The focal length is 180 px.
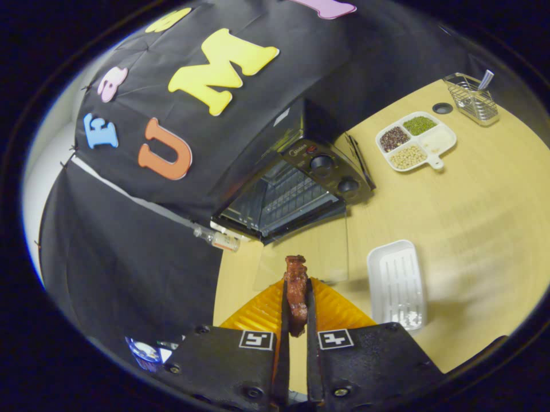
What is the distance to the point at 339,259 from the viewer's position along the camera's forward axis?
1.025 feet

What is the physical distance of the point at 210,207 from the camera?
34.99 inches

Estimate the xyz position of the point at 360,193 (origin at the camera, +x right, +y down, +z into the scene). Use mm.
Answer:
(148, -25, 297)

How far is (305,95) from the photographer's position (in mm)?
470

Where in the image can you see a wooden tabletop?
(476, 189)

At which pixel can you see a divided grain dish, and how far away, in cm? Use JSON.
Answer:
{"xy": [415, 141], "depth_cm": 26.1}

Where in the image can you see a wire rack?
(472,98)

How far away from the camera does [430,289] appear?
0.147 meters

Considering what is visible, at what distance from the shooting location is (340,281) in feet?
0.926

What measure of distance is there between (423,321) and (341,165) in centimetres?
28.5

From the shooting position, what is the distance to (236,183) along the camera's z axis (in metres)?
0.358

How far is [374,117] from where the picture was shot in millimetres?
409

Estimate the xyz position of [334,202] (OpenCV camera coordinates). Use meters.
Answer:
(0.116, -0.007, 0.348)

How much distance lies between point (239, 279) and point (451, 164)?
67.0cm

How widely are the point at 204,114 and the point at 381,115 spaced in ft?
1.917

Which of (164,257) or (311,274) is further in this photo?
(164,257)

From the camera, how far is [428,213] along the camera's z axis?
0.210m

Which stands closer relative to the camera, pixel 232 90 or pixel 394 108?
pixel 394 108

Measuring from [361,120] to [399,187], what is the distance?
1.230ft

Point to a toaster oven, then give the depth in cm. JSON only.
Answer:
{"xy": [293, 183], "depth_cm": 48.8}

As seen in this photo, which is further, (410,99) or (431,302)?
(410,99)
